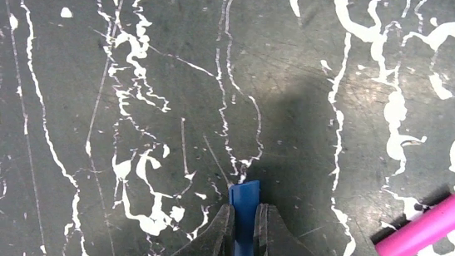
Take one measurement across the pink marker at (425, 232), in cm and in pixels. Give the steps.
Physical size ≈ 1.2 cm
Opposite edges: (416, 218), (432, 243)
Size in pixels = √((432 − 416)² + (243 − 218)²) = 30 px
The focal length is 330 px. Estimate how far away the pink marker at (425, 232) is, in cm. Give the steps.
Depth = focal length × physical size / size in pixels = 330 × 1.2 / 30 = 13.2 cm
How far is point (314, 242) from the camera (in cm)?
15.3
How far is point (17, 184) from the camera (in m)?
0.17
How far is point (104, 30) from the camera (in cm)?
14.5
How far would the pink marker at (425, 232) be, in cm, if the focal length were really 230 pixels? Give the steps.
Depth = focal length × physical size / size in pixels = 230 × 1.2 / 30 = 9.2 cm
